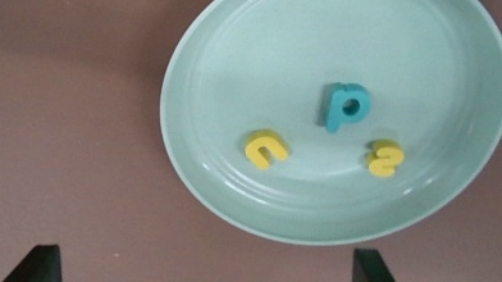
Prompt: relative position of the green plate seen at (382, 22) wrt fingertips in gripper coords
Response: That's 0.089 meters right, 0.078 meters up and 0.121 meters forward.

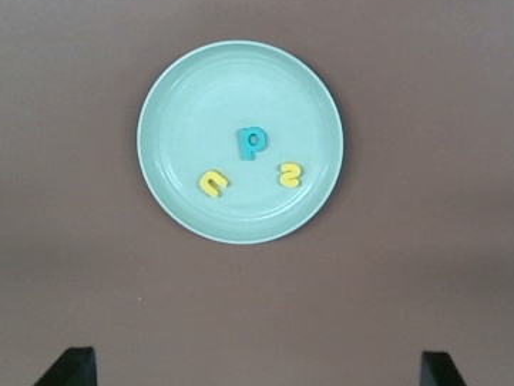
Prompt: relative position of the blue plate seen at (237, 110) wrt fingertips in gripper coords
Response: That's 0.047 meters left, 0.067 meters up and 0.392 meters forward.

